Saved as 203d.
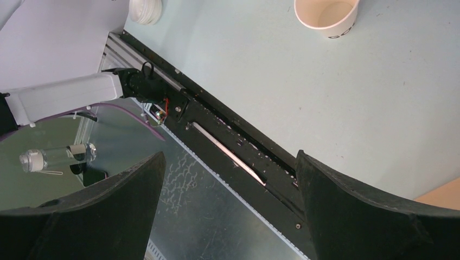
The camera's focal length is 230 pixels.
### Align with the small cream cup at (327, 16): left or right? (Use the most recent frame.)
right

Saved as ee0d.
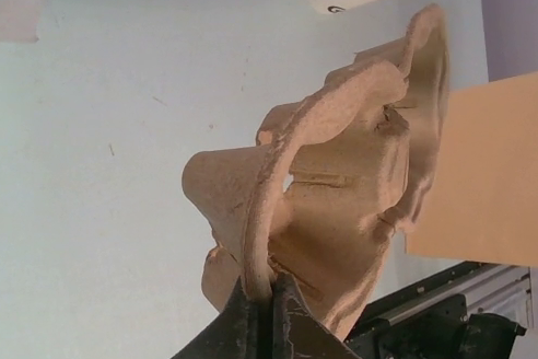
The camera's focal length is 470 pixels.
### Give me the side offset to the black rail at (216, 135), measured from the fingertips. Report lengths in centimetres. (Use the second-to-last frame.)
left by 3.5

